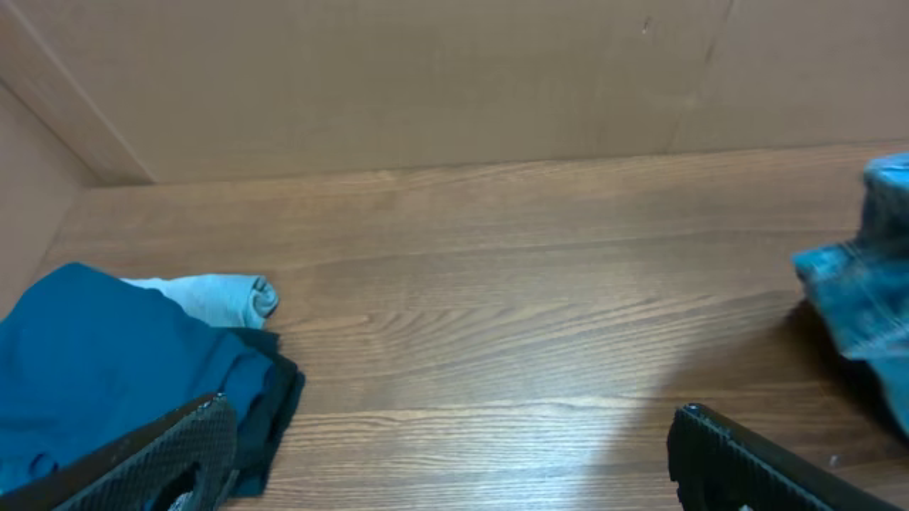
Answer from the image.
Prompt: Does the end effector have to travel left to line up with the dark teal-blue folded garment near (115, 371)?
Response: Yes.

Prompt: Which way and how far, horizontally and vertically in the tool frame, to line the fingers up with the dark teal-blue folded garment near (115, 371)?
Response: Left: 301 mm, down: 197 mm.

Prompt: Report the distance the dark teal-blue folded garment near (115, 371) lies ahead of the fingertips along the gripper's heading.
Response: Approx. 247 mm.

